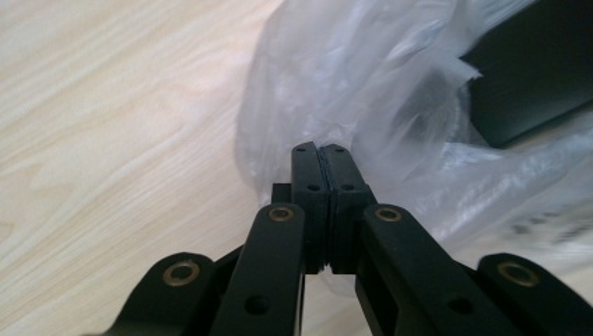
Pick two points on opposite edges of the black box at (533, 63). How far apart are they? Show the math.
Actual size ≈ 5.2 cm
Edge pixels: (510, 18), (559, 115)
Apparent size = sqrt((559 - 510)^2 + (115 - 18)^2) = 109 px
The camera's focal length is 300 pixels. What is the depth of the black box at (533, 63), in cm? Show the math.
Distance from the camera = focal length * actual size / apparent size = 300 * 5.2 / 109 = 14.3 cm
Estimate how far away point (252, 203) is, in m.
0.157
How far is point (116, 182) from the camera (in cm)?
16.5
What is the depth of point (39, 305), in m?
0.162
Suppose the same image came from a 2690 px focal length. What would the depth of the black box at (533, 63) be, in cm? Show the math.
Distance from the camera = focal length * actual size / apparent size = 2690 * 5.2 / 109 = 128.3 cm
